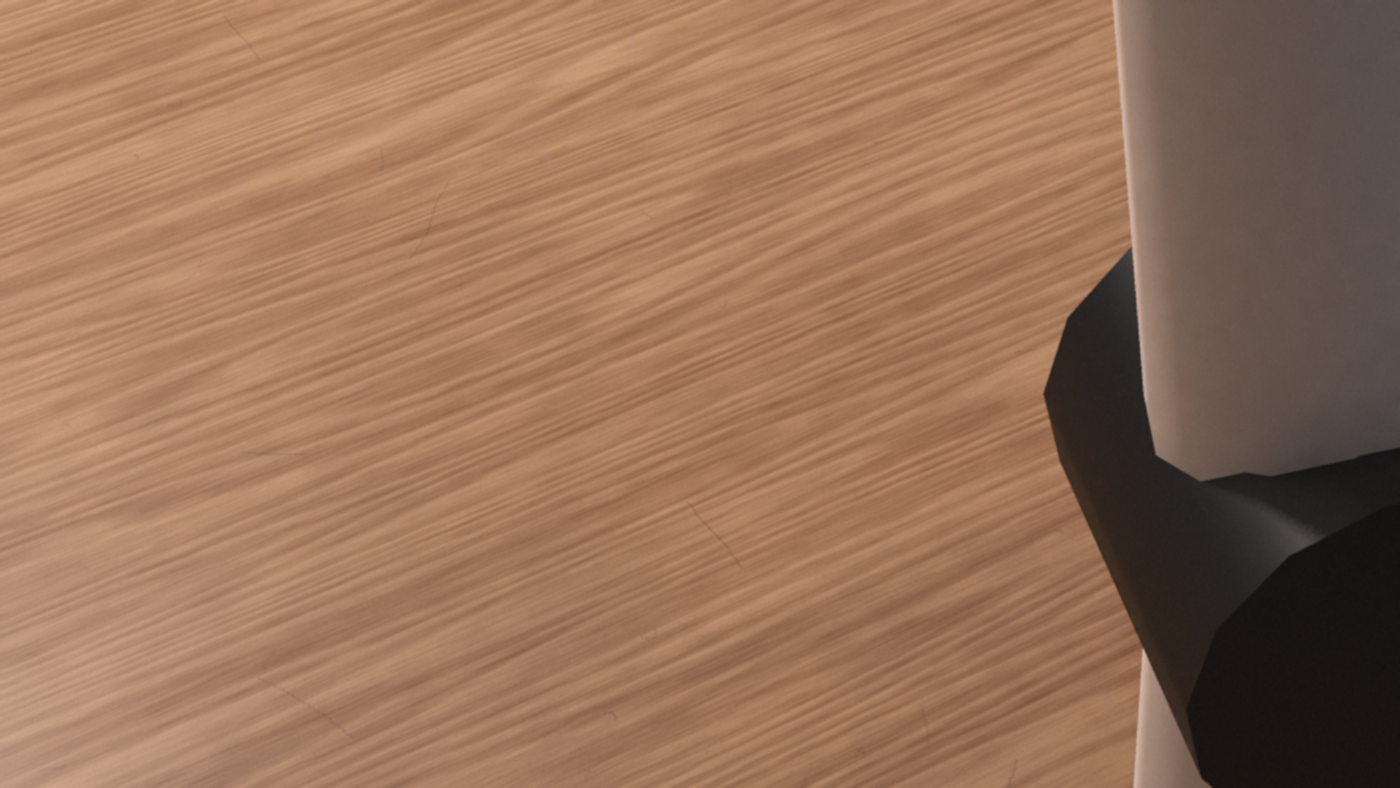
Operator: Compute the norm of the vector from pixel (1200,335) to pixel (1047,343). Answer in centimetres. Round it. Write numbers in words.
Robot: thirty-seven centimetres
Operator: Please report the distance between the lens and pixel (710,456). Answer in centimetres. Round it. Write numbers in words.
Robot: eighty centimetres
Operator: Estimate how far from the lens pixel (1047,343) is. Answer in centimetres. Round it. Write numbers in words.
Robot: eighty-three centimetres
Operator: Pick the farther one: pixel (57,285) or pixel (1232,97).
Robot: pixel (57,285)
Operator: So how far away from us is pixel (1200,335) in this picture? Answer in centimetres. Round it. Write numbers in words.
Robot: forty-six centimetres
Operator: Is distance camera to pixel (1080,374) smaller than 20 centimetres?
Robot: no
